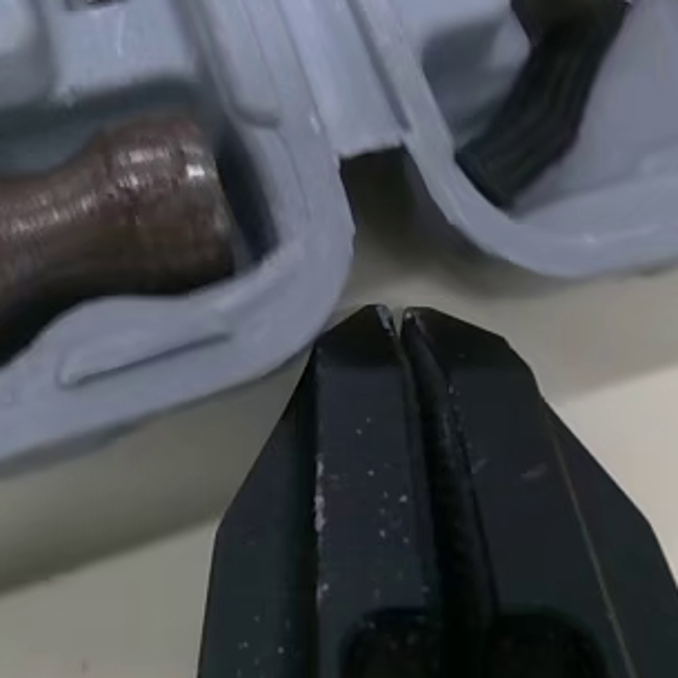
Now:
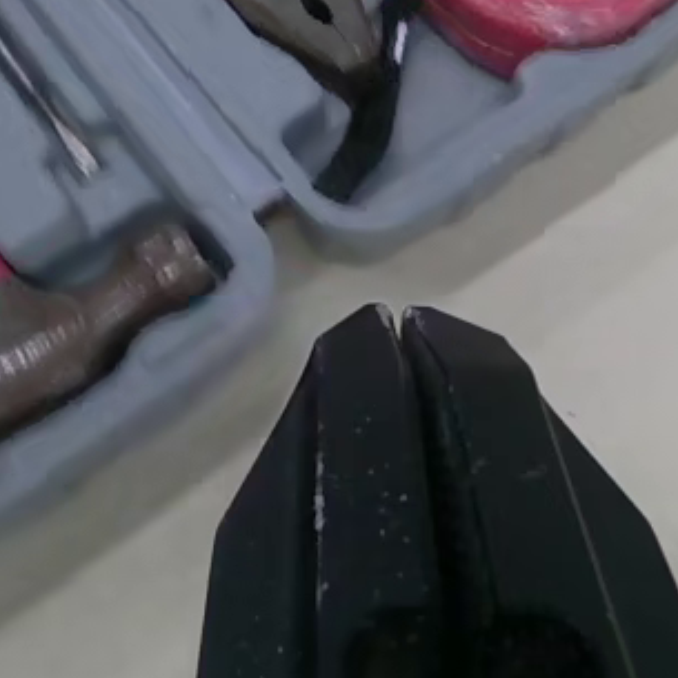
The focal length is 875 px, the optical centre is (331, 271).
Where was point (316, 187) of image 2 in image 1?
[460, 161]
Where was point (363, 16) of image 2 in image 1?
out of view
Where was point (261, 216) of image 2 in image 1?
[352, 176]
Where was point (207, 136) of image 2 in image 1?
[302, 4]
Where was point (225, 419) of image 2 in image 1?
[169, 482]
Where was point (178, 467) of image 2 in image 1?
[63, 542]
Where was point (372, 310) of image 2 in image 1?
on the gripper
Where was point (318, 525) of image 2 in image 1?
on the gripper
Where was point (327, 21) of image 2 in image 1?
out of view
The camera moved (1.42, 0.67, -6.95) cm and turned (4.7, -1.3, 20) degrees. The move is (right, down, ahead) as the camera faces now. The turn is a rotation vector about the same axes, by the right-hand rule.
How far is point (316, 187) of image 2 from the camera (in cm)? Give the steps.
Same point in image 1: (460, 161)
Lens distortion: small
With the camera's turn undone = (460, 161) rotated by (-4.7, 1.3, -20) degrees = (446, 191)
Disparity in x = 446 − 316 = 130 px
Pixels from centre = 446 − 331 = 115 px
Depth = (focal length × move right − pixels from centre × move ahead) / disparity = (875 × 1.42 − 115 × (-6.95)) / 130 = (1242.5 − (-799.25)) / 130 = 2041.75 / 130 = 15.7 cm
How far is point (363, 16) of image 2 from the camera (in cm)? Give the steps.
Same point in image 1: out of view, so can't triangulate
Estimated depth ≈ 17.7 cm
